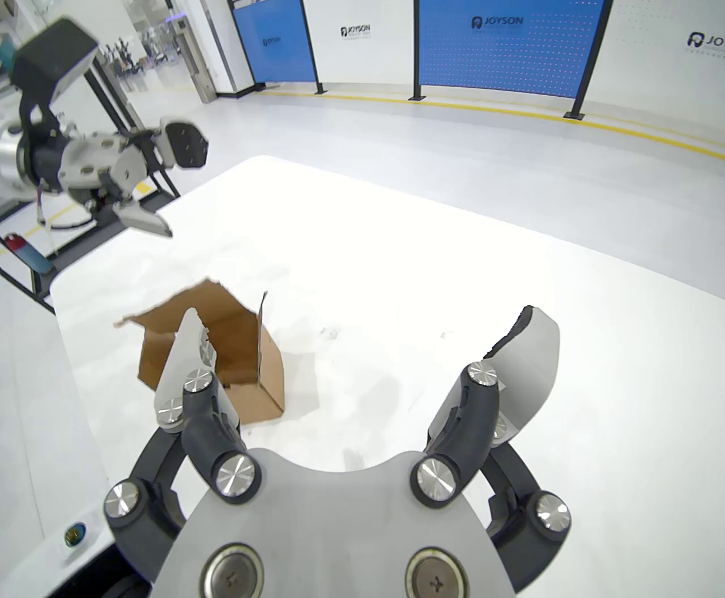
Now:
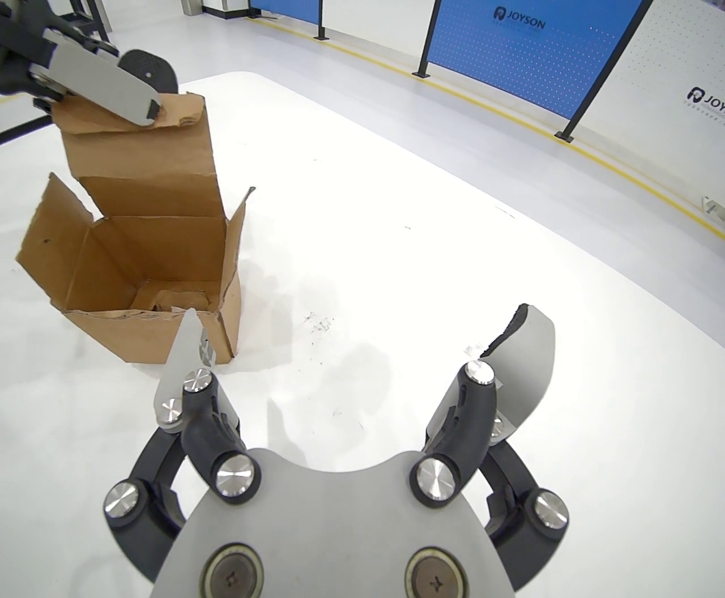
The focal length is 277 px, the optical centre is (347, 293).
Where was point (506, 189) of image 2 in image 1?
[521, 184]
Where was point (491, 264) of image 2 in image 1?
[464, 269]
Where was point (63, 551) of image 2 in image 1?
[179, 509]
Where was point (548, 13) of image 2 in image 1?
[523, 8]
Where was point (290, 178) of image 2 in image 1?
[302, 236]
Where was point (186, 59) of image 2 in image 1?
[214, 142]
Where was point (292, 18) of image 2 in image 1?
[293, 82]
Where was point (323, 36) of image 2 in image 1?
[321, 90]
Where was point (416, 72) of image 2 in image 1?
[411, 97]
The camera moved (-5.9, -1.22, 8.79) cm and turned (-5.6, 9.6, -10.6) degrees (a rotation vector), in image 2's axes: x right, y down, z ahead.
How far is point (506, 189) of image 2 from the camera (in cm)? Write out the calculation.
In image 1: (521, 184)
Lens distortion: too large to triangulate
Depth ≈ 154.5 cm
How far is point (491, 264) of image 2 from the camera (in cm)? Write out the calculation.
In image 1: (464, 269)
Lens distortion: small
Corrected for the turn = (464, 269) rotated by (5.6, -9.6, 10.6) degrees = (418, 260)
Disparity in x = 418 - 491 = -73 px
Pixels from centre = 418 - 347 = 71 px
Depth = (focal length * move right - pixels from centre * move ahead) / disparity = (277 * (-5.9) - 71 * 8.79) / (-73) = (-1634.3 - 624.09) / (-73) = -2258.39 / (-73) = 30.9 cm
